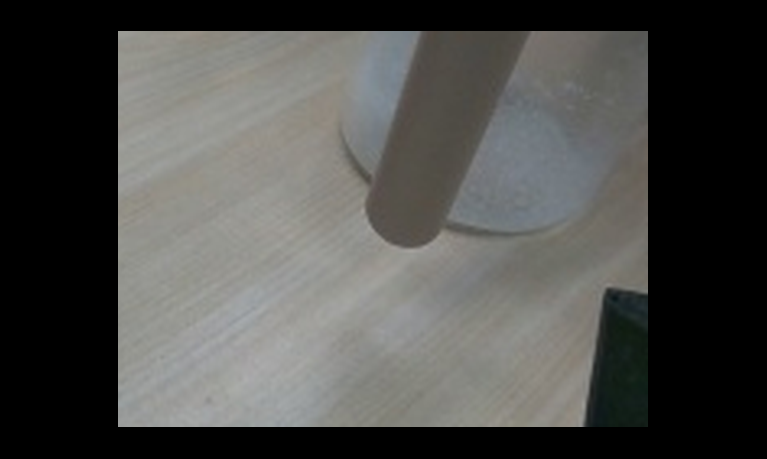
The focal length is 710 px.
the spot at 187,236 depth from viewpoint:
7 in
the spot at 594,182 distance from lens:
8 in
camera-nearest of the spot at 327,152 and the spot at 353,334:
the spot at 353,334
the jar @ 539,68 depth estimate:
6 in
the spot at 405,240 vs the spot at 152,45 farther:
the spot at 152,45
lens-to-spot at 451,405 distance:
6 in
